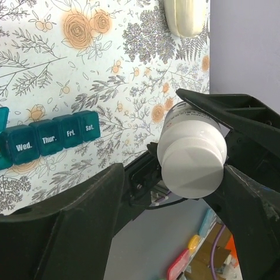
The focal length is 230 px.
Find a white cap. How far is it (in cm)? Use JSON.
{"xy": [192, 157], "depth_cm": 13.9}
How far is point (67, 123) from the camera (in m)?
0.29
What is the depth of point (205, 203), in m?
0.85
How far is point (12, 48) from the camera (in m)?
0.24
